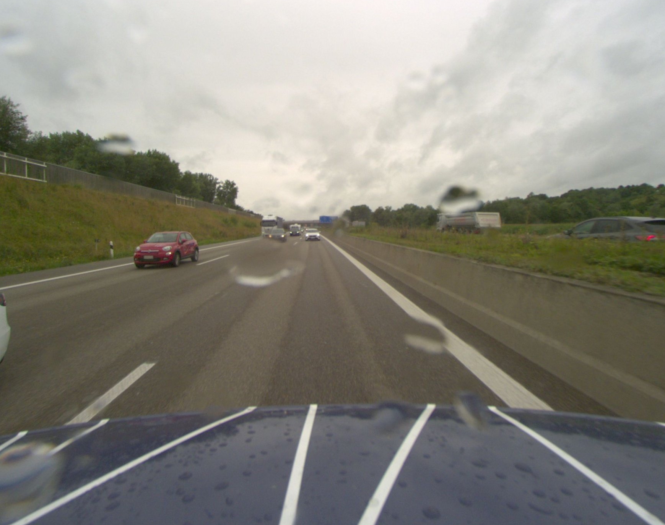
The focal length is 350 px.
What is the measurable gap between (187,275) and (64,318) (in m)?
6.16

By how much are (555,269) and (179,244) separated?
14.3 m

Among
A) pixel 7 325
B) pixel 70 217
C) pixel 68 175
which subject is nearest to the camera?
pixel 7 325

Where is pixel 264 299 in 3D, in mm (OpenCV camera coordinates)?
(-1657, 862, 8383)

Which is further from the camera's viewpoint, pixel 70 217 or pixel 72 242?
pixel 70 217

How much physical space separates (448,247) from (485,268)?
578cm

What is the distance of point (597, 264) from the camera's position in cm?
548

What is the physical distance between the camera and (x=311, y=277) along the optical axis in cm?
1174

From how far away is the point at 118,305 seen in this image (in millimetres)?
8037

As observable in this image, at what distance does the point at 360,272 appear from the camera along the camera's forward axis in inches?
500

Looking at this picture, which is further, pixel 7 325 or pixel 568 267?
pixel 568 267

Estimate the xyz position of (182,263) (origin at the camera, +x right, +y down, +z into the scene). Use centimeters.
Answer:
(-783, 1, 1775)

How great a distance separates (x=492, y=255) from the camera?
8.75 meters

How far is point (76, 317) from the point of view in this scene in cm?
701

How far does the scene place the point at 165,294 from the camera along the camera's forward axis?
9.24 metres

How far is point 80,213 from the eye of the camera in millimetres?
28225

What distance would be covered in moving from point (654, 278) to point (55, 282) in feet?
51.3

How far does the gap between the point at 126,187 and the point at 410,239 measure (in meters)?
43.0

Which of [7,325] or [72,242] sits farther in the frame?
[72,242]

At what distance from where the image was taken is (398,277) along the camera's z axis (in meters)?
9.91

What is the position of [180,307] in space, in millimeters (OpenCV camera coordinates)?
(-3387, 977, 7641)

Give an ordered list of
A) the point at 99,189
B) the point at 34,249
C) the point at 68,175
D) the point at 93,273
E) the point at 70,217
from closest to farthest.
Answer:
the point at 93,273, the point at 34,249, the point at 70,217, the point at 68,175, the point at 99,189

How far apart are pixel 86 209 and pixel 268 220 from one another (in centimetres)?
3227
